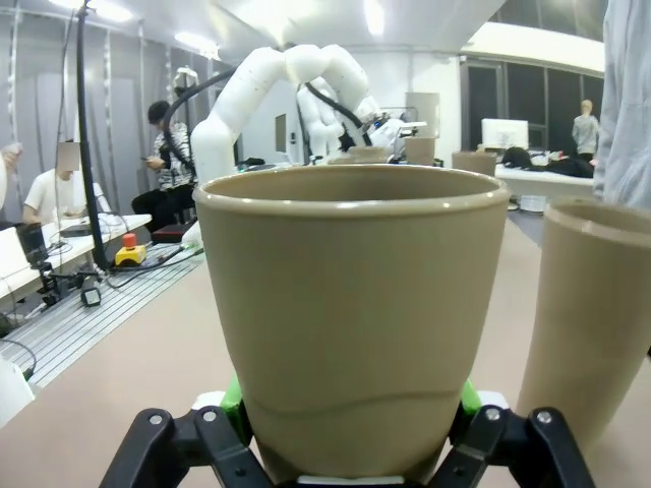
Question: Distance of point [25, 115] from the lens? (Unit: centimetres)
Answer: 257.9 centimetres.

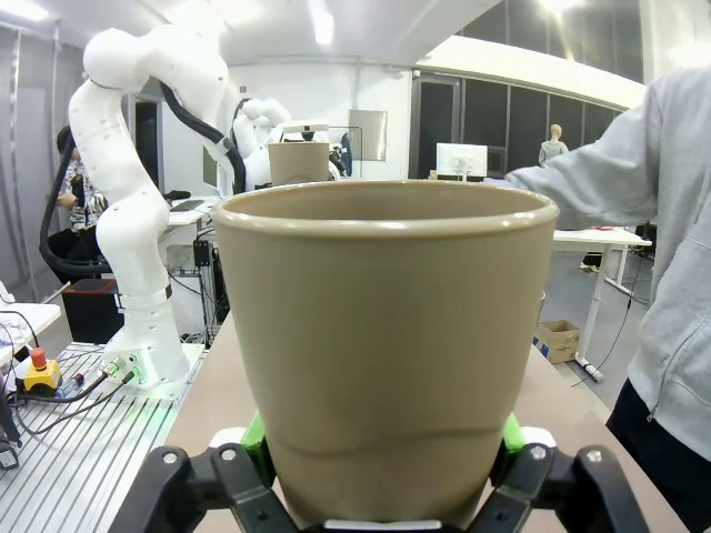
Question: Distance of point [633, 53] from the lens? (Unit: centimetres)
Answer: 433.2 centimetres.

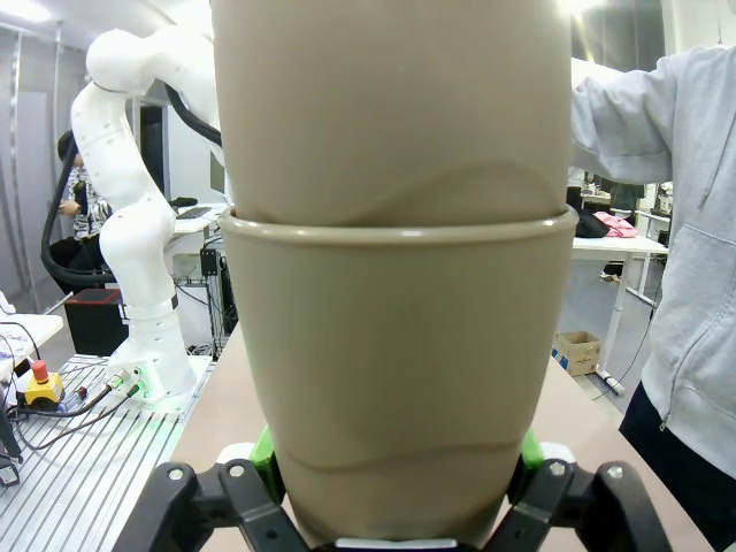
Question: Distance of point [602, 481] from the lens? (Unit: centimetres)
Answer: 8.3 centimetres.

